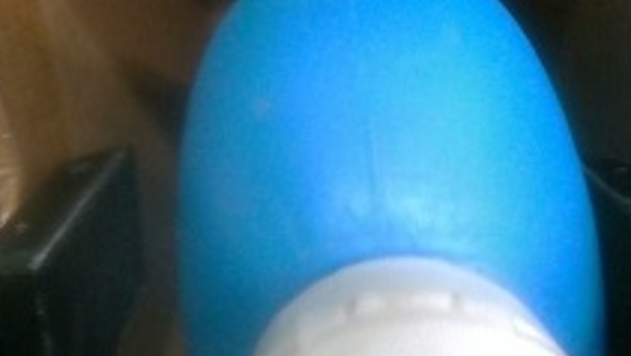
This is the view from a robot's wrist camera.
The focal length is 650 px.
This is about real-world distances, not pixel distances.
distance from the spot at (103, 354) to the spot at (267, 169) is roughly 3.2 cm
In camera coordinates, the spot at (506, 237) has a depth of 7.1 cm.
The spot at (267, 169) is at a depth of 7.4 cm.
